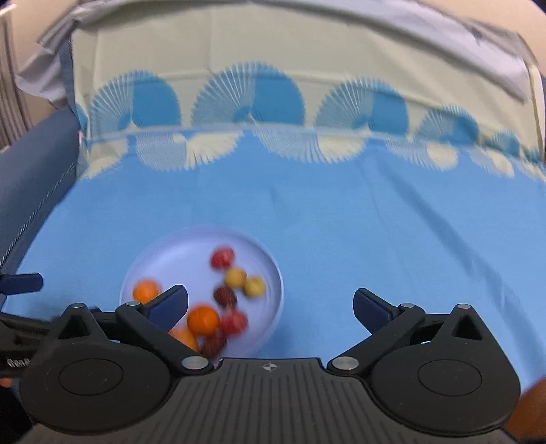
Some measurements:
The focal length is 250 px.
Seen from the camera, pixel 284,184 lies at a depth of 46 centimetres.
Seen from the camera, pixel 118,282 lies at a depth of 31 centimetres.
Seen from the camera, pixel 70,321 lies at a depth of 7 centimetres.
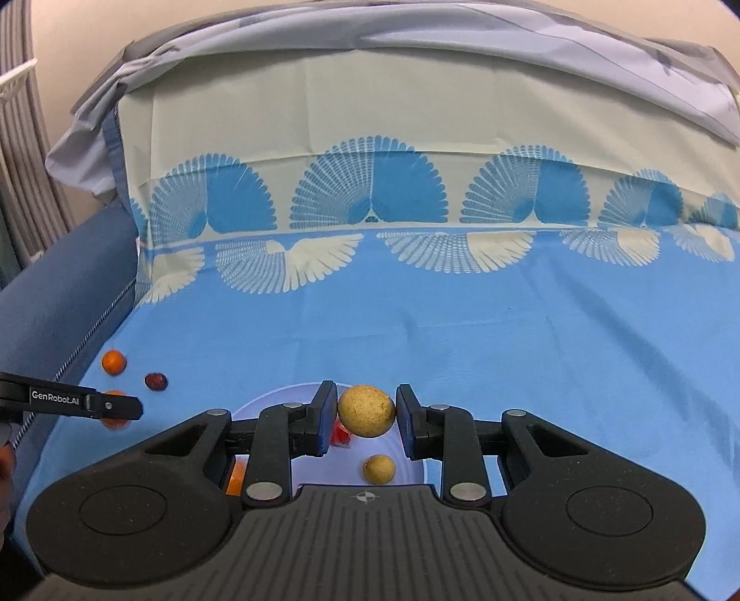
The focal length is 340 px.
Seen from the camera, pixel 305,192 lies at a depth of 58 centimetres.
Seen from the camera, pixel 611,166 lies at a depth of 52 centimetres.
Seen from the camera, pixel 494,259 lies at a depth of 52 centimetres.
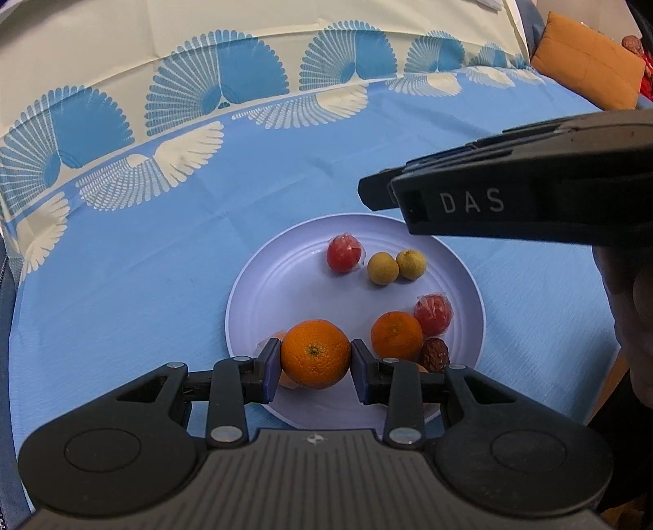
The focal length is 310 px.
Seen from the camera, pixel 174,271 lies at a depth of 29 centimetres.
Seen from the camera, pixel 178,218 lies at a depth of 34 centimetres.
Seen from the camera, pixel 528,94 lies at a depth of 61 centimetres.
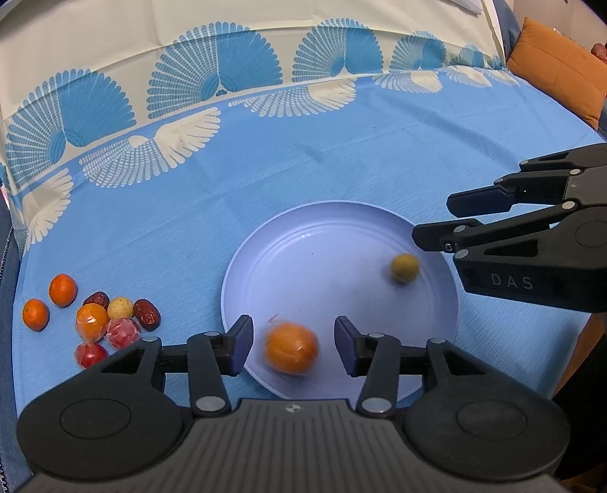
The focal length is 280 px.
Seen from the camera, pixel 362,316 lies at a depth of 23 centimetres.
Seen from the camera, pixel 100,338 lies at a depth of 22 centimetres.
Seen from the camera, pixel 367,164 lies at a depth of 36 centimetres.
